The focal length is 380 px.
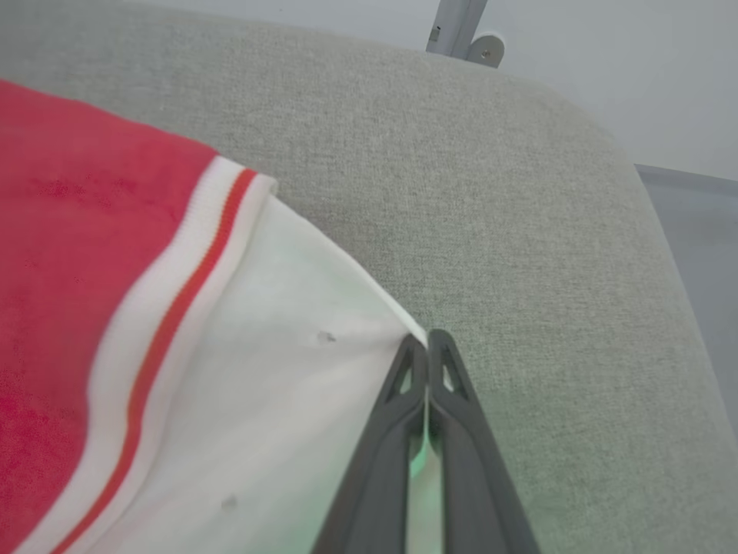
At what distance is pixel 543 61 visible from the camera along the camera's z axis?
0.447 metres

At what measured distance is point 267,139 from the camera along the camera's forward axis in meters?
0.184

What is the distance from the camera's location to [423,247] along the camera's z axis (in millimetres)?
176

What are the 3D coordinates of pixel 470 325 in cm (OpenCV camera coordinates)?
(4.5, 2.1, 16.4)

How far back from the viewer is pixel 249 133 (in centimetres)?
18.3

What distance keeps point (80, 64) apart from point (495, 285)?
21.7cm

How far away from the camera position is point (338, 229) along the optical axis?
171mm

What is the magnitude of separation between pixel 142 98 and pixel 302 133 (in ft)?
0.234

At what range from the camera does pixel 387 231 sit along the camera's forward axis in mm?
176

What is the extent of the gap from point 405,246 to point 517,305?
5.9 cm

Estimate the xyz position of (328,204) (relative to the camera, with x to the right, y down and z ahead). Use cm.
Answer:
(-1.8, -3.3, 17.6)

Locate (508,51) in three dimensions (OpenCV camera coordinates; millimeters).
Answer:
(165, -269, 432)

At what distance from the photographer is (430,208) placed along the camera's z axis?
18.5 centimetres

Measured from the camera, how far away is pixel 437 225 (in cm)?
18.1

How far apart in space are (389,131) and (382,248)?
0.224 ft

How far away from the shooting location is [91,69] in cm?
18.4
